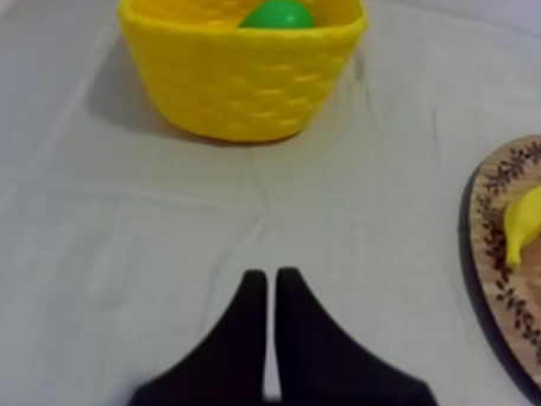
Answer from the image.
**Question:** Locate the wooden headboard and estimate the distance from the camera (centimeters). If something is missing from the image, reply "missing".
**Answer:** missing

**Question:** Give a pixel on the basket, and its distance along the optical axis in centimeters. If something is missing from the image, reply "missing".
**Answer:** (240, 85), 33 cm

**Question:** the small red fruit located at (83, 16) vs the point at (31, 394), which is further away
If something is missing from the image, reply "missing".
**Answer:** missing

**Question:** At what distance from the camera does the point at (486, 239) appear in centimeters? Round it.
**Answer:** I'd say 34 cm.

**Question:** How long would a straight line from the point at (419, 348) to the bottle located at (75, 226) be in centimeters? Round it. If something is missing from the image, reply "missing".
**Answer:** missing

